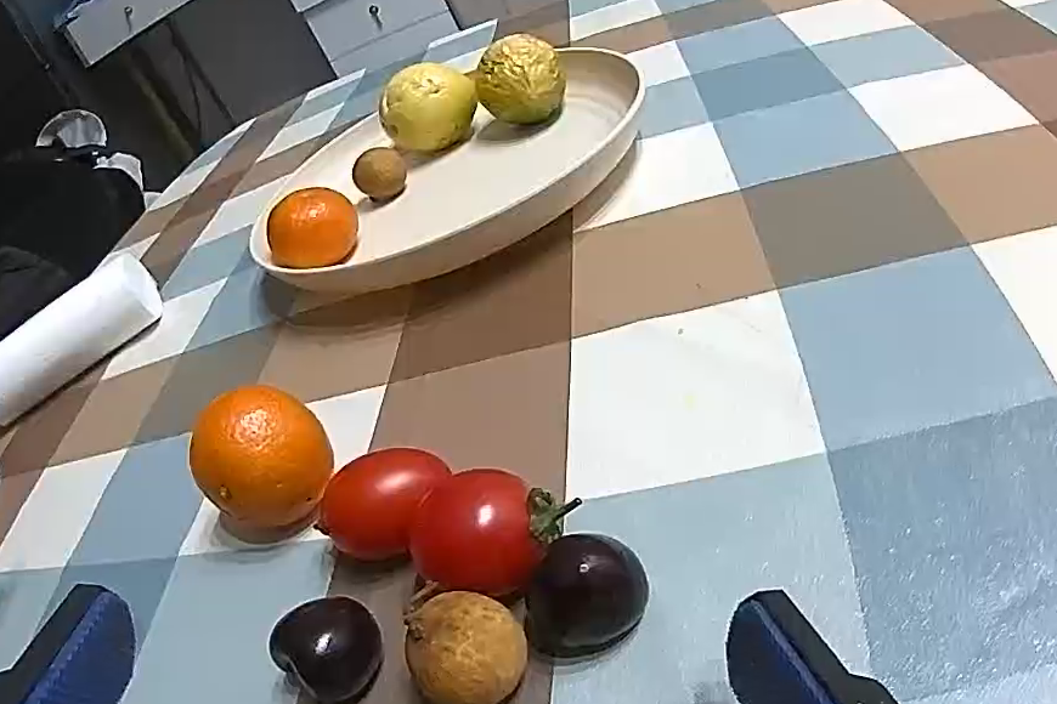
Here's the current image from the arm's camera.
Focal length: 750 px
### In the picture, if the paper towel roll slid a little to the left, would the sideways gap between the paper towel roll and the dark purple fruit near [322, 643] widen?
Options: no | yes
yes

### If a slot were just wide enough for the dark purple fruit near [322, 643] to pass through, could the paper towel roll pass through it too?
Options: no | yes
no

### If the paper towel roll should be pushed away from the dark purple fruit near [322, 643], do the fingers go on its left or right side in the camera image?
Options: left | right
right

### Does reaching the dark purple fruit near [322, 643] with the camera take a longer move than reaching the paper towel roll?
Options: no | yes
no

